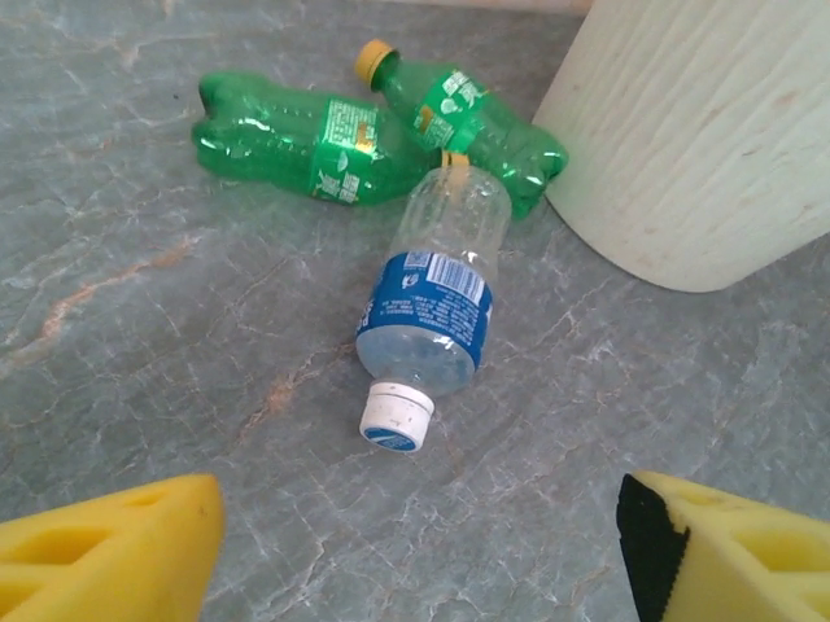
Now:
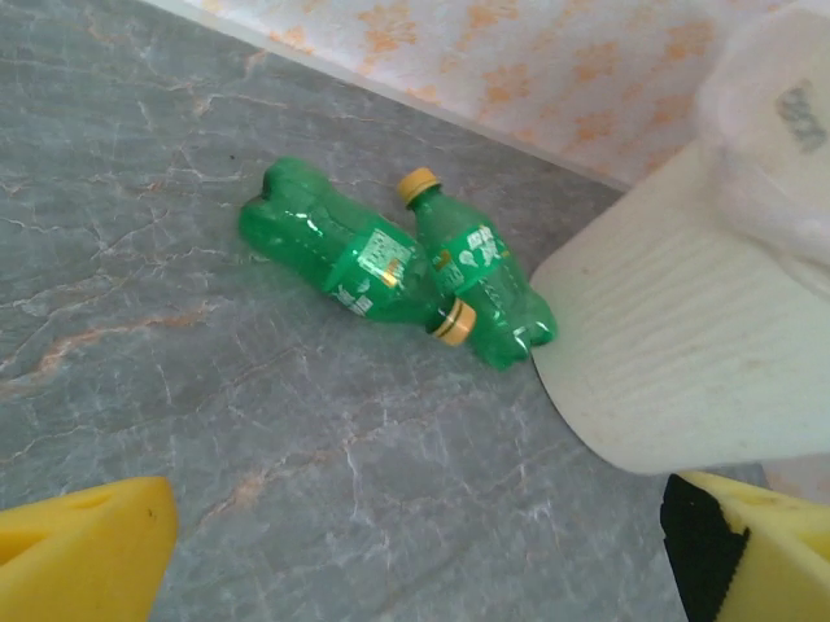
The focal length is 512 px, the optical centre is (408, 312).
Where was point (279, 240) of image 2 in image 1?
[239, 153]
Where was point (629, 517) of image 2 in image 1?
[706, 336]
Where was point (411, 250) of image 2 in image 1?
[376, 111]
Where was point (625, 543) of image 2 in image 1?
[708, 362]
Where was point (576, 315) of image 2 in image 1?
[581, 138]
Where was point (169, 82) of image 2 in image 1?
[90, 44]
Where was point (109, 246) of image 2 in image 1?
[78, 210]
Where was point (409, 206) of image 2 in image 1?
[373, 87]
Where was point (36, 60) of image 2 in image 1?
out of view
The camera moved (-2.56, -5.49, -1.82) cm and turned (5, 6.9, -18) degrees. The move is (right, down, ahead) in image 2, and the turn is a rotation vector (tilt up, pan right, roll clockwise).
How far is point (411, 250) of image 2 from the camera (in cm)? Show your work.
Match in image 1: (376, 111)
Lens distortion: small
Corrected for the turn = (376, 111) rotated by (-5, -6.9, 18) degrees = (372, 150)
Shift in y = 150 − 250 = -100 px
Pixels from centre = 150 − 312 = -162 px
Depth = (focal length × move down − pixels from centre × move ahead) ÷ shift = (512 × (-5.49) − (-162) × (-1.82)) ÷ (-100) = (-2810.88 − 294.84) ÷ (-100) = -3105.72 ÷ (-100) = 31.1 cm
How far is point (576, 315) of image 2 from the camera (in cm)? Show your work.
Match in image 1: (581, 138)
Lens distortion: small
Corrected for the turn = (581, 138) rotated by (-5, -6.9, 18) degrees = (548, 240)
Shift in y = 240 − 315 = -75 px
Pixels from centre = 240 − 312 = -72 px
Depth = (focal length × move down − pixels from centre × move ahead) ÷ shift = (512 × (-5.49) − (-72) × (-1.82)) ÷ (-75) = (-2810.88 − 131.04) ÷ (-75) = -2941.92 ÷ (-75) = 39.2 cm
